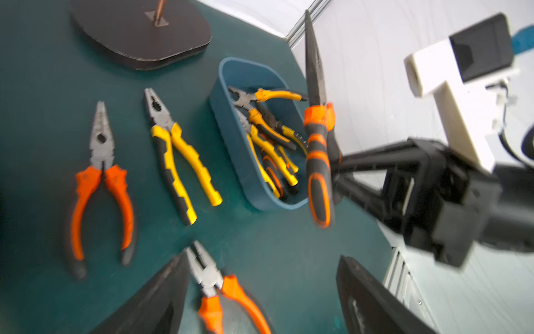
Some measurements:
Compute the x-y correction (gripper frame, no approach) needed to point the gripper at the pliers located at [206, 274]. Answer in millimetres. 63 mm left / 110 mm down
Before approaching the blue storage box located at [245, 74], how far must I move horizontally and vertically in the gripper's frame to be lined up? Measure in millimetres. 33 mm left / 65 mm up
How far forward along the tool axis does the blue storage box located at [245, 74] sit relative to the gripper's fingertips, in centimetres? around 31.2 cm
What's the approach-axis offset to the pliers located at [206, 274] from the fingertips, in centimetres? around 7.0 cm
